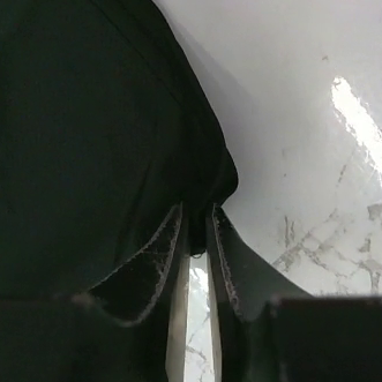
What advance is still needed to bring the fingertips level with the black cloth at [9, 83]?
Around 3.8 centimetres

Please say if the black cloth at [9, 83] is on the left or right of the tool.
Left

